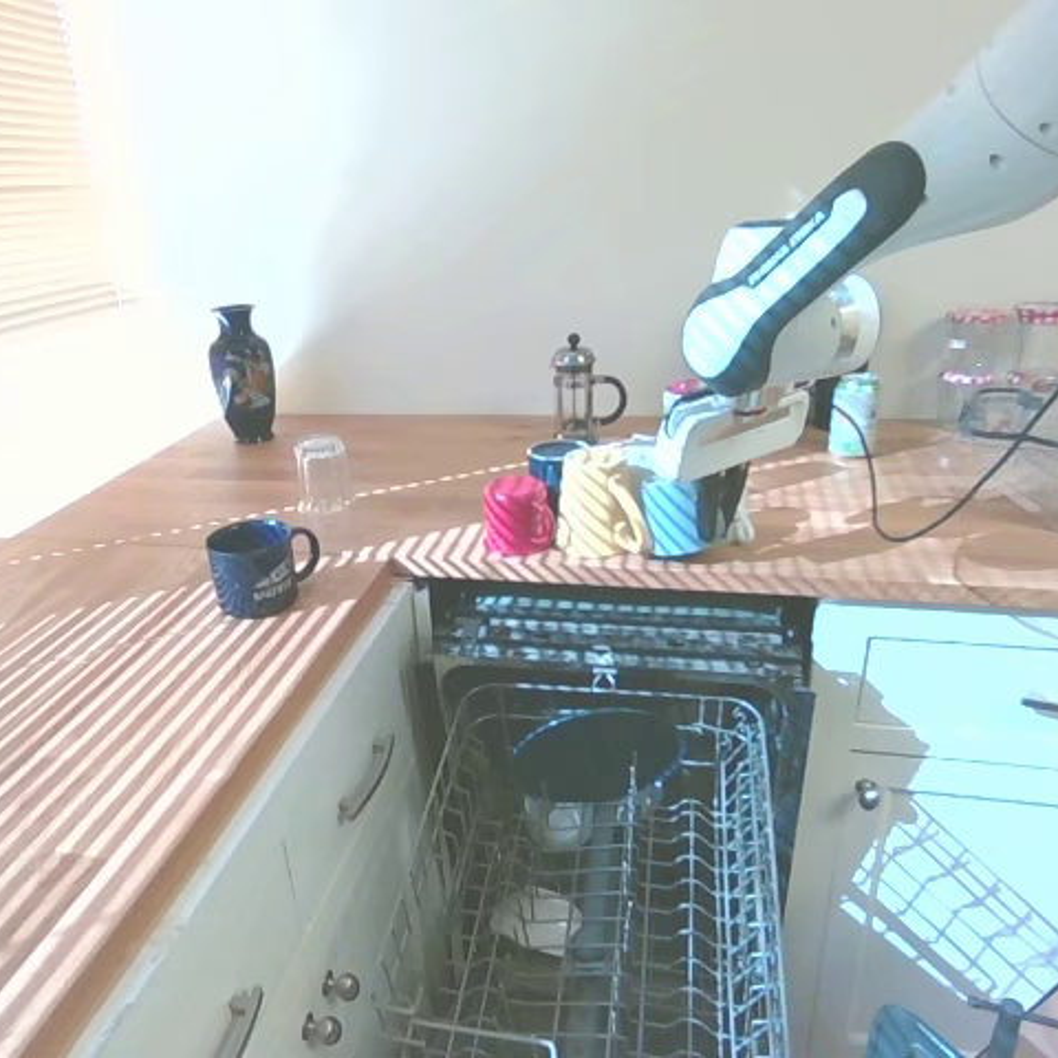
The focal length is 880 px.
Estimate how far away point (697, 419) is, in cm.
88.2
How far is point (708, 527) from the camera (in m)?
1.01
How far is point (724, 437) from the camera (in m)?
0.92
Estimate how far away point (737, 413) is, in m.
0.91
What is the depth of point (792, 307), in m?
0.68
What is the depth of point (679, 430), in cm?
88.3
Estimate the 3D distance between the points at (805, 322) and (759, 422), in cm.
20.7
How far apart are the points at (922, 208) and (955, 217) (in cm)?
2.4
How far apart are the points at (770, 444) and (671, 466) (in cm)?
14.4
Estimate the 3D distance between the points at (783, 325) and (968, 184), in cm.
15.9
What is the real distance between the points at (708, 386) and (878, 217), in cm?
20.2
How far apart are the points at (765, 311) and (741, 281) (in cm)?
3.7
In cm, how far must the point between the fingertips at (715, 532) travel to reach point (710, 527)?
1.5
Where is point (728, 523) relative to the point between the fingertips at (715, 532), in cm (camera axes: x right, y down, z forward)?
1.1, -1.0, -1.3
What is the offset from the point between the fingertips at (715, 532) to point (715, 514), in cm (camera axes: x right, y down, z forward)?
-0.9, -2.0, -2.9
